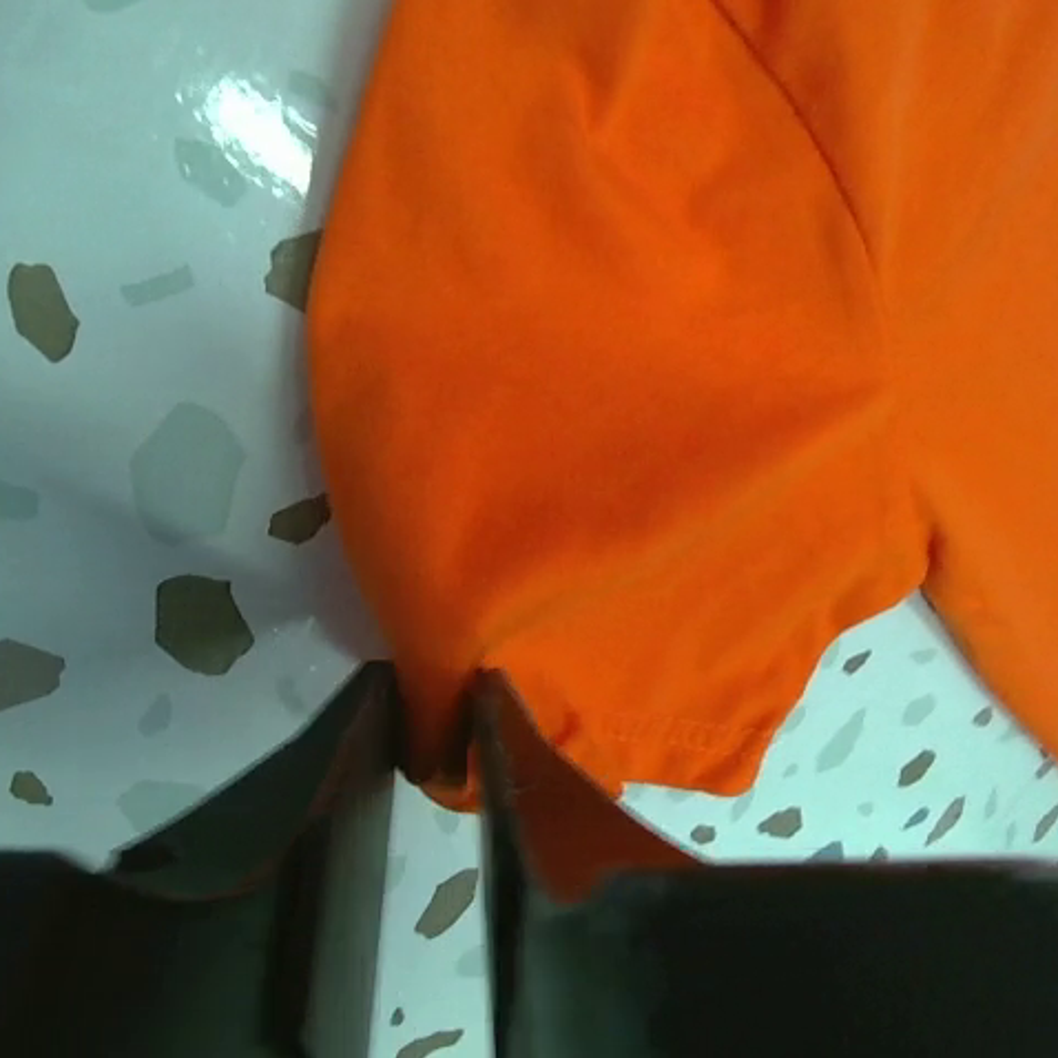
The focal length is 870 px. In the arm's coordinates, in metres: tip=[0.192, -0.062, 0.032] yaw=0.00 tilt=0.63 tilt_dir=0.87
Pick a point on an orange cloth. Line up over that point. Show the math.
Orange cloth: pixel (740, 322)
Where the gripper would land: (426, 672)
Gap right in the image ≈ 0.077 m
Gap up in the image ≈ 0.054 m
Image right, in the arm's axes = (cos(yaw), sin(yaw)) = (cos(0.00), sin(0.00)) = (1.000, 0.000)
Image up, in the arm's axes = (-sin(yaw), cos(yaw)) = (0.000, 1.000)
Move = gap right × image right + gap up × image up = 0.077 × (1.000, 0.000) + 0.054 × (0.000, 1.000) = (0.077, 0.054) m
New position = tip + move = (0.192, -0.062) + (0.077, 0.054) = (0.269, -0.008) m
Length of the move = √(0.077² + 0.054²) = 0.094 m
Lined up already (within 0.02 m)? 0.094 ≥ 0.02, so no
